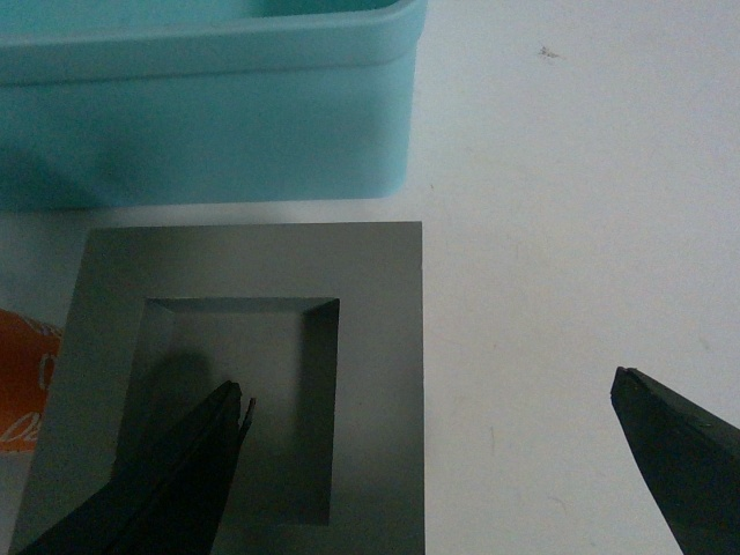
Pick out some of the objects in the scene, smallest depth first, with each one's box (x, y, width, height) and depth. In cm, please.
- gray square tray: [13, 223, 411, 332], 12.4 cm
- orange can: [0, 310, 61, 142], 14.1 cm

